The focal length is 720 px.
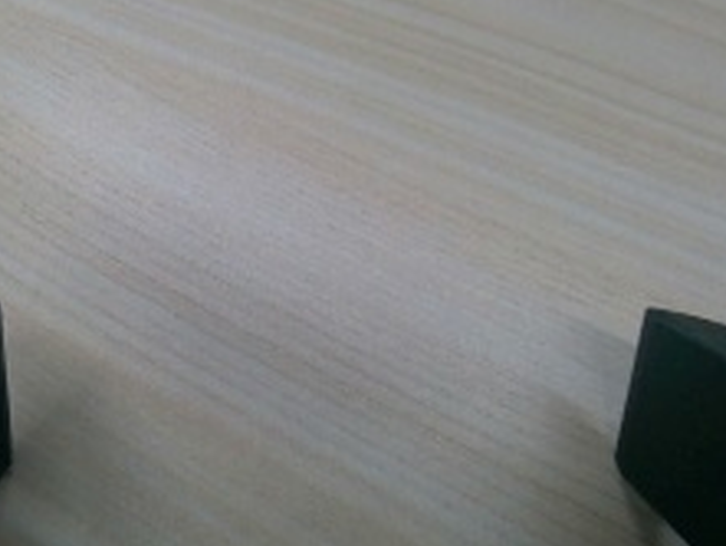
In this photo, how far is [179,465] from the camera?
9.6cm

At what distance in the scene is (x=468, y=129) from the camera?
13.3cm

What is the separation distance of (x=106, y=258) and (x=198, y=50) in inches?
1.88

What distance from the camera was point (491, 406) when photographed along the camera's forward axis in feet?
0.355

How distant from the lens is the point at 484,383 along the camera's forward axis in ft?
0.360

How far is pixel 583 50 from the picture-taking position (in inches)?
5.79

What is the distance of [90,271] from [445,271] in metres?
0.057

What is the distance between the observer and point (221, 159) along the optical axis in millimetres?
122

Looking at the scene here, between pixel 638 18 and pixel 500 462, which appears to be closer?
pixel 500 462

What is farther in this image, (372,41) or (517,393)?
(372,41)

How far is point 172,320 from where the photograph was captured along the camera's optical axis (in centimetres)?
10.7

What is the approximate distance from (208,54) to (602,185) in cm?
7.5

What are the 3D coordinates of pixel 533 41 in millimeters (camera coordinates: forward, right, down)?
(147, 32, -45)

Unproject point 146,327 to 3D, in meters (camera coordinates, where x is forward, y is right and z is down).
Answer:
(0.106, -0.033, 0.008)

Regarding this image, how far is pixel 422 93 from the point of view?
136 mm

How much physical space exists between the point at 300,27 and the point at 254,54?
0.011 meters

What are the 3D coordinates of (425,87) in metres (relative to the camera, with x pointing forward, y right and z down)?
(0.137, 0.011, -0.035)

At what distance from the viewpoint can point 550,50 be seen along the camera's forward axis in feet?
0.479

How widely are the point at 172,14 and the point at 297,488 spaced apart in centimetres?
9.5

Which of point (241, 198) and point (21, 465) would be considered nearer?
point (21, 465)

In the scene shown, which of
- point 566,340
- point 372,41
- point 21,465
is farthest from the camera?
point 372,41

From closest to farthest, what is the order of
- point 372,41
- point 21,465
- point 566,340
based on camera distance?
point 21,465
point 566,340
point 372,41

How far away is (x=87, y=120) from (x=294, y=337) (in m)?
0.056
